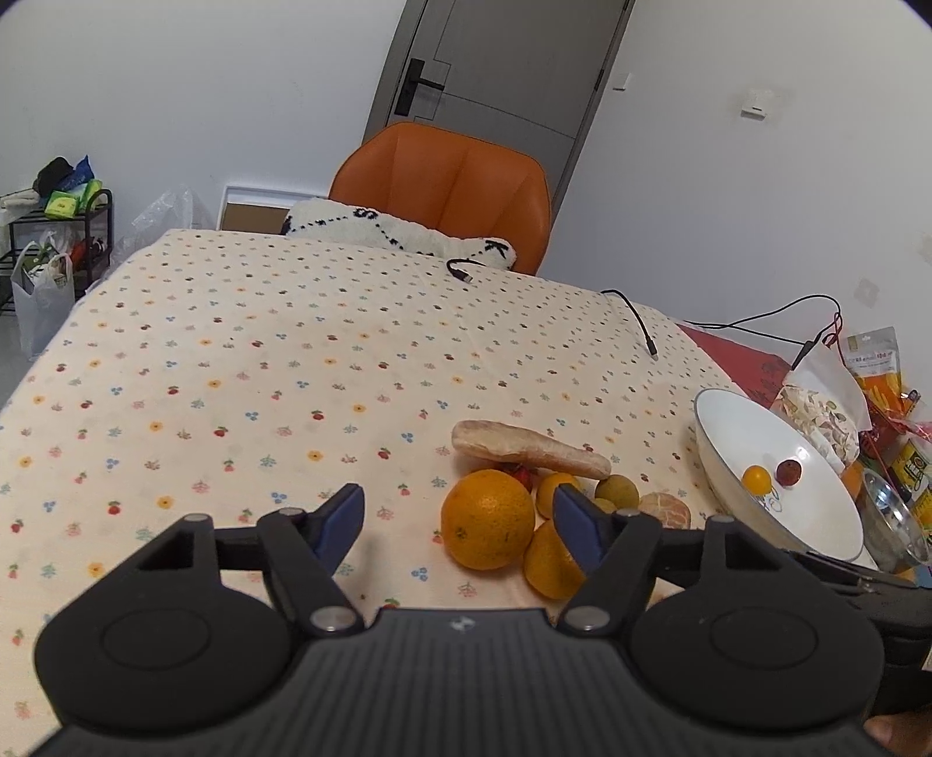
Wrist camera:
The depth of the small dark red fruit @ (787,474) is 31.0 centimeters.
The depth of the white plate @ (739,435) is 34.9 centimeters.
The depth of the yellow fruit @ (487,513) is 16.9 centimeters.
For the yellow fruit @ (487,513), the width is 4.0 centimeters.
